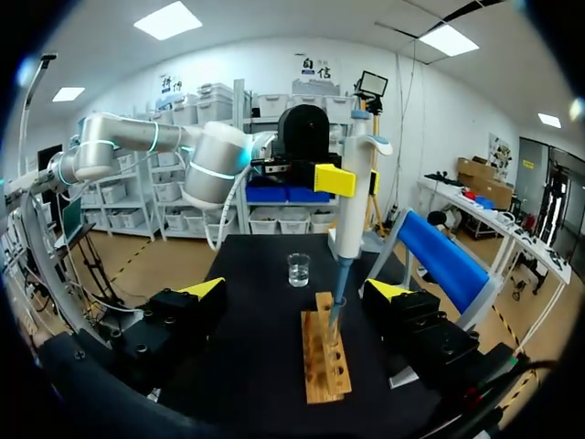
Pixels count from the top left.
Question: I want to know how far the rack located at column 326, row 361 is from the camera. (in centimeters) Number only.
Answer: 25.0

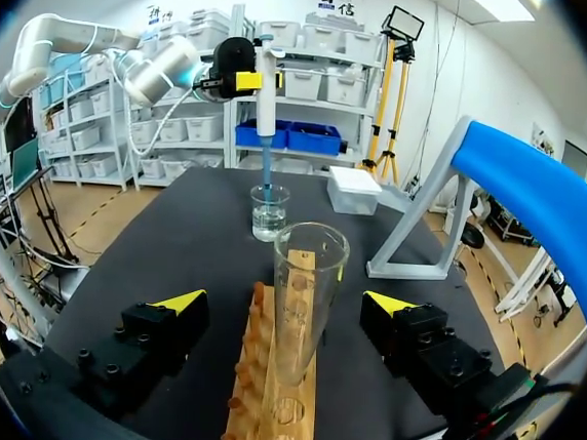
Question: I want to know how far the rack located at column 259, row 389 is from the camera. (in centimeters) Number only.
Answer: 16.0

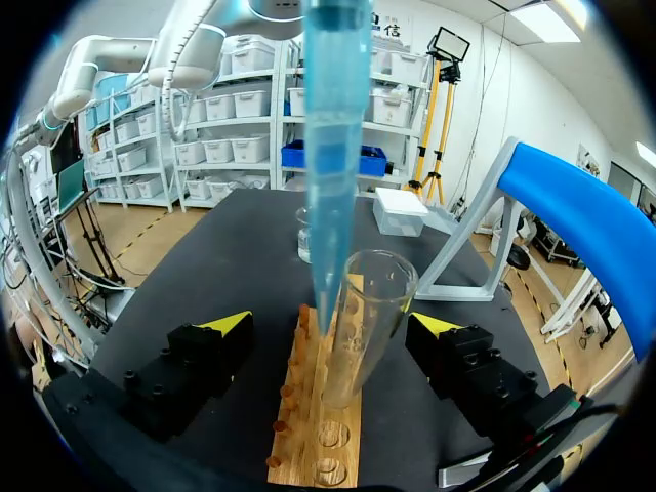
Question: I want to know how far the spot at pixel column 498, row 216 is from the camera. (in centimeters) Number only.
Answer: 222.1

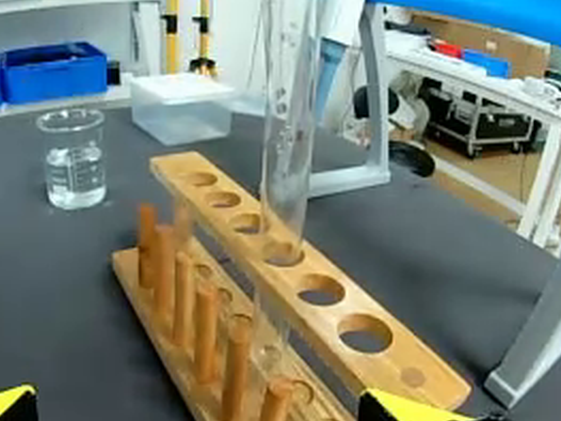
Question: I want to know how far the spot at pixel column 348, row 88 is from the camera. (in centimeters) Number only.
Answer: 298.0

